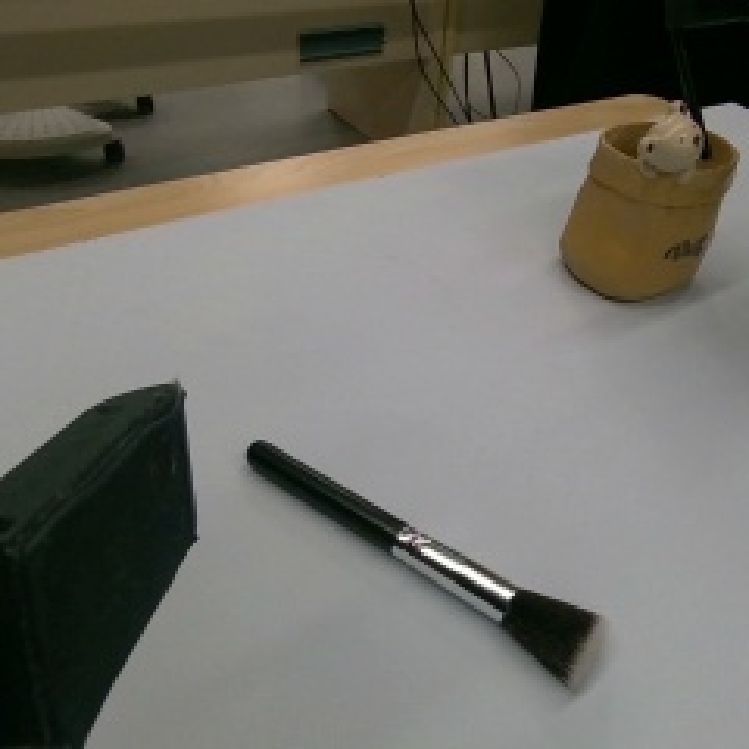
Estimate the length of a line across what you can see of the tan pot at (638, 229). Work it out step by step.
Actual size ≈ 7.2 cm
Edge pixels: (584, 185), (709, 234)
Size in pixels = √((709 − 584)² + (234 − 185)²) = 134 px
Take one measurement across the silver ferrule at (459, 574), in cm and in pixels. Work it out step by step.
Actual size ≈ 4.5 cm
Edge pixels: (398, 534), (508, 606)
Size in pixels = √((508 − 398)² + (606 − 534)²) = 131 px
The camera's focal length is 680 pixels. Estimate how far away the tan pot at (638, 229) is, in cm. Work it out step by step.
Depth = focal length × actual size / size in pixels = 680 × 7.2 / 134 = 36.5 cm
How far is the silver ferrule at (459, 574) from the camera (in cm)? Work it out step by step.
Depth = focal length × actual size / size in pixels = 680 × 4.5 / 131 = 23.4 cm
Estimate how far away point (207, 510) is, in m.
0.257
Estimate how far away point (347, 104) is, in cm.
209.3
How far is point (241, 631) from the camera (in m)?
0.222
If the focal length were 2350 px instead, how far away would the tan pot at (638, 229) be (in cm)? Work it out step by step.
Depth = focal length × actual size / size in pixels = 2350 × 7.2 / 134 = 126.3 cm
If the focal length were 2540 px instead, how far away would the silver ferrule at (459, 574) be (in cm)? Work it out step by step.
Depth = focal length × actual size / size in pixels = 2540 × 4.5 / 131 = 87.3 cm
